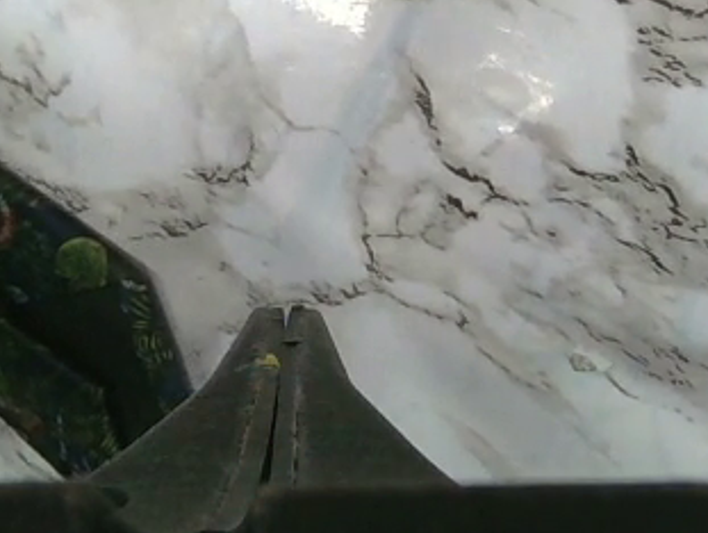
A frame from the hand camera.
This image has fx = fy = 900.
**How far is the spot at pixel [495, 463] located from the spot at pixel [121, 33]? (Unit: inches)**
4.8 inches

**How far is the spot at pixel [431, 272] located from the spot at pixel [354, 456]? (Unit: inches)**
3.7 inches

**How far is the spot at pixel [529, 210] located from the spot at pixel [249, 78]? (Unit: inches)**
2.5 inches

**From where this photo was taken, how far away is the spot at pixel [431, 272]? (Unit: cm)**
17.9 centimetres

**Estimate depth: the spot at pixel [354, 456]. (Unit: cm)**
8.8 centimetres

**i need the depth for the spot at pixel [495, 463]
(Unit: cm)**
19.0 centimetres

